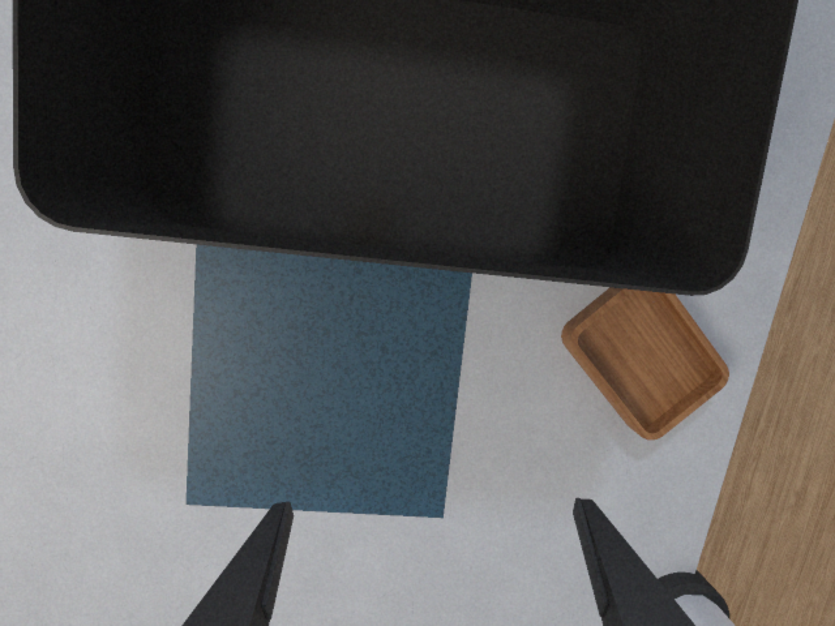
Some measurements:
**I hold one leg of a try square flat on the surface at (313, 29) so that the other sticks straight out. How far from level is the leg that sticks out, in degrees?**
90

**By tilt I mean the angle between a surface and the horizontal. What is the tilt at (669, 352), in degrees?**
0

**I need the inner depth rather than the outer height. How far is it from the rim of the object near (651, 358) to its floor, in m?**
0.016

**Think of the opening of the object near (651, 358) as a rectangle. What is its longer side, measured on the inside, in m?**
0.119

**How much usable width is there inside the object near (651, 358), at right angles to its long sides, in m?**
0.086

